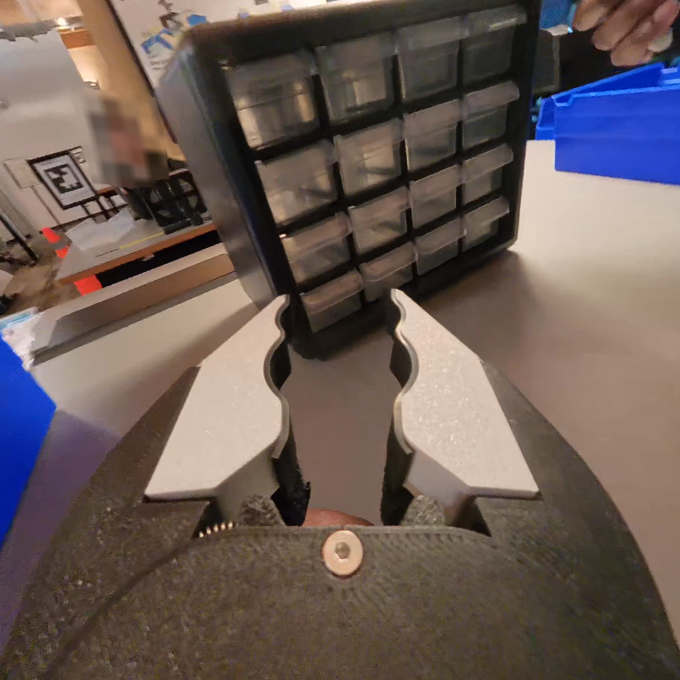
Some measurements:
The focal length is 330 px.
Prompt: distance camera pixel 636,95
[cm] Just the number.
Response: 37.6

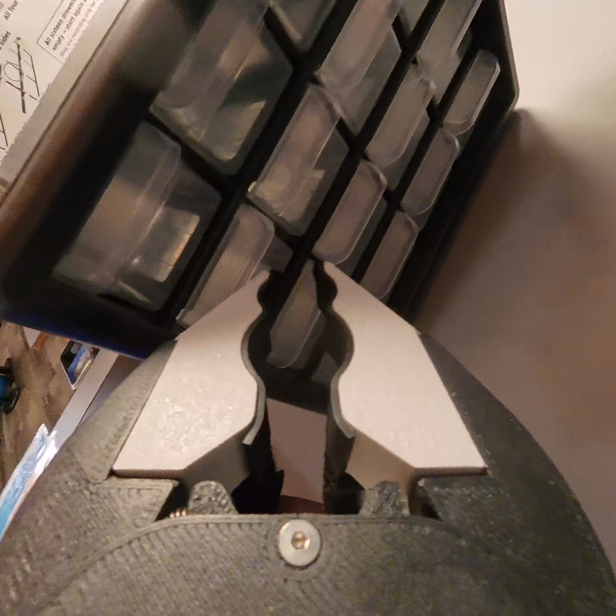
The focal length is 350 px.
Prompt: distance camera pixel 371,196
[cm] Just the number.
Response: 18.6

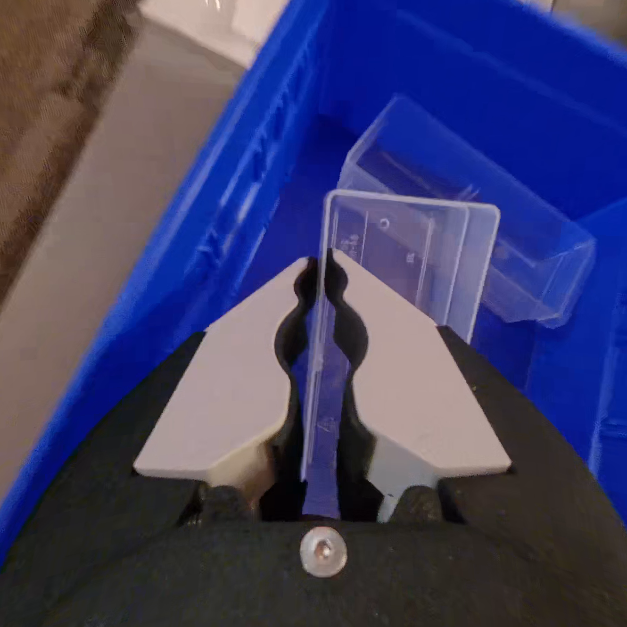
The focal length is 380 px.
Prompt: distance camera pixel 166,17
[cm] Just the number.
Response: 23.4

